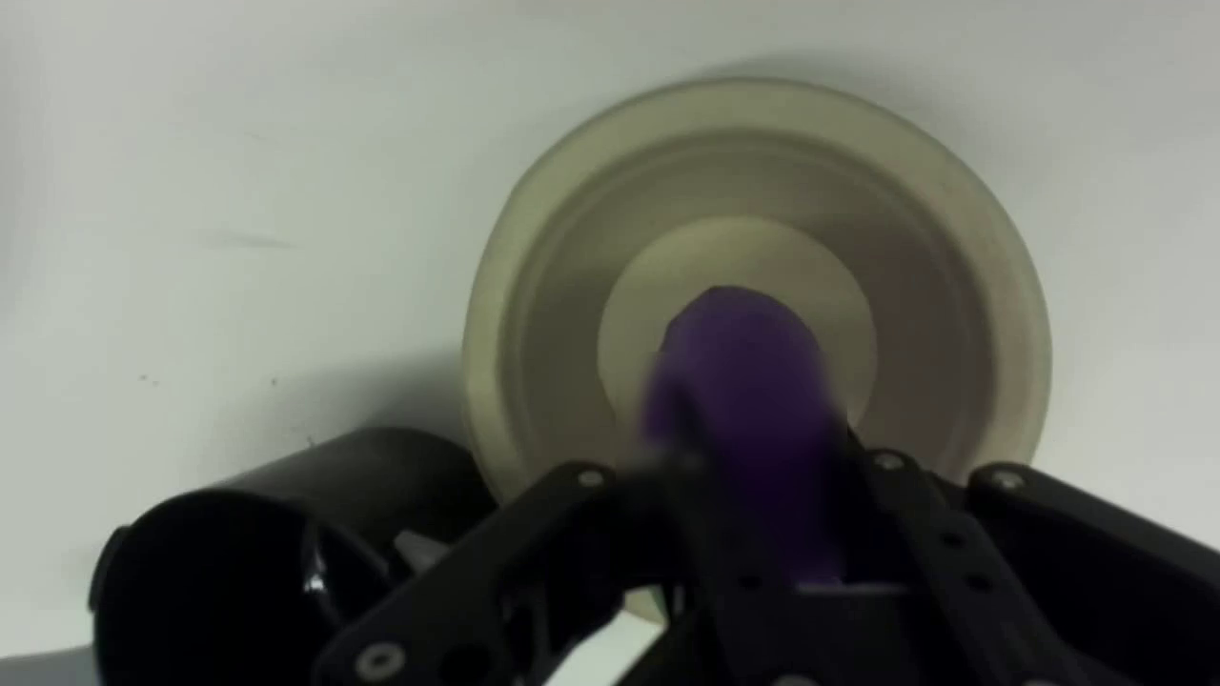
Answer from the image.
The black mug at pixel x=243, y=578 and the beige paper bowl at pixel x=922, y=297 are 227 millimetres apart.
